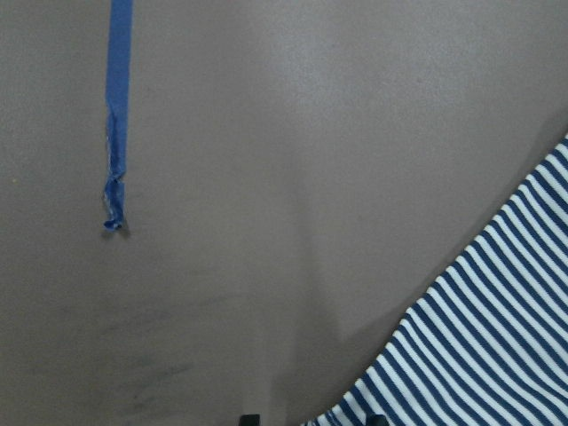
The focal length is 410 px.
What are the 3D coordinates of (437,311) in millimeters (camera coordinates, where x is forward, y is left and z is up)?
(171, -63, -40)

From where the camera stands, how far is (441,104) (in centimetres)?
19.0

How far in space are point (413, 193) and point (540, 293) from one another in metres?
0.068

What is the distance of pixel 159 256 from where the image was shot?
0.562 feet

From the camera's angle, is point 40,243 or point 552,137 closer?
point 40,243

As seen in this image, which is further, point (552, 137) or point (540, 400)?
point (552, 137)

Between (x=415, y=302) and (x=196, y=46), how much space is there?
0.149 m

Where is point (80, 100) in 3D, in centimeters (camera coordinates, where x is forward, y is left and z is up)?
(18.1, 9.0, 5.0)

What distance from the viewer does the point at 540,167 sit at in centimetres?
18.2

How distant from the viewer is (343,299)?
0.172 m

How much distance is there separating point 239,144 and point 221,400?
106 mm

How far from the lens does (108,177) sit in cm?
17.6

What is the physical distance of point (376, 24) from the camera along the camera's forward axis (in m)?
0.195

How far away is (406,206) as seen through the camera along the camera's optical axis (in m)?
0.181

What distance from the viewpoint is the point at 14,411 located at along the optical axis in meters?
0.158

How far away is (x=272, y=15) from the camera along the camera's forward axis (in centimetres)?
19.3

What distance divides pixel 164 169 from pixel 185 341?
0.072 meters

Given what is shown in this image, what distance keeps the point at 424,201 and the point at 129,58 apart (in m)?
0.147

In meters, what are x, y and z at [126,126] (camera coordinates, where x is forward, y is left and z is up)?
(0.180, 0.069, 0.039)

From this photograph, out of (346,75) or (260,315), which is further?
(346,75)

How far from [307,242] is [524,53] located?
140mm
